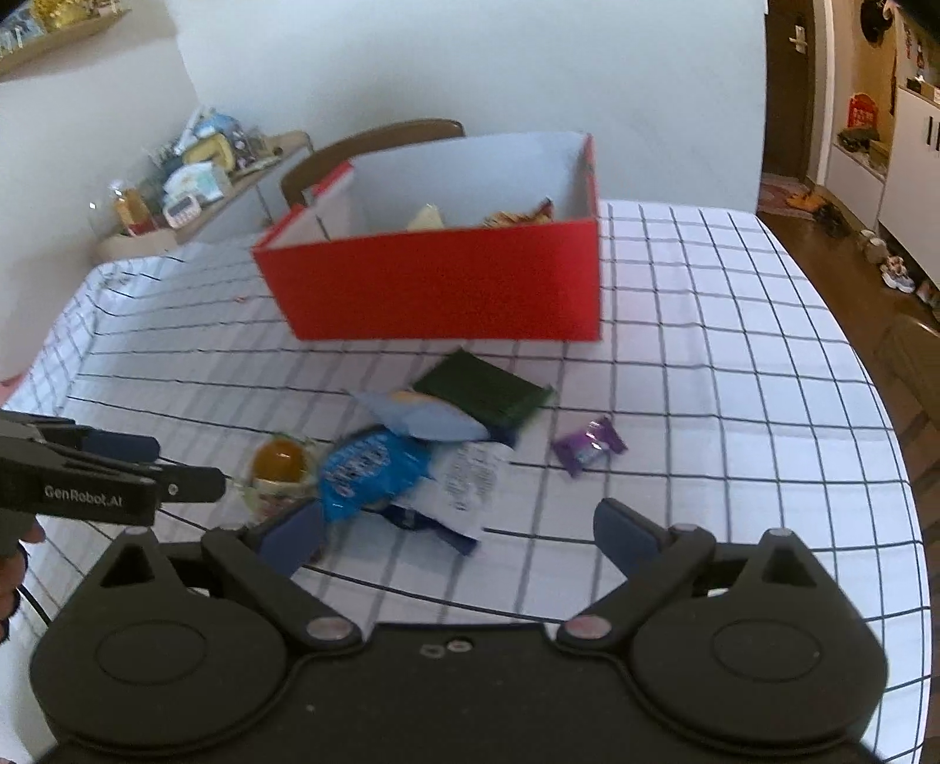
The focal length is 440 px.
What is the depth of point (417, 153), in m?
0.432
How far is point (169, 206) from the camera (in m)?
0.733
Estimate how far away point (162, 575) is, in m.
0.061
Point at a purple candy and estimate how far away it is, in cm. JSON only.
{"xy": [576, 449], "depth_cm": 26.6}
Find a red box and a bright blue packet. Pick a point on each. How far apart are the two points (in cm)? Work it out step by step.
Red box: pixel (344, 269), depth ≈ 31.8 cm
Bright blue packet: pixel (376, 465), depth ≈ 24.1 cm
Difference in the image plane ≈ 14.4 cm
Depth difference = 31.8 - 24.1 = 7.7 cm
Distance = √(difference in the image plane² + depth difference²) = √(14.4² + 7.7²) = 16.3 cm
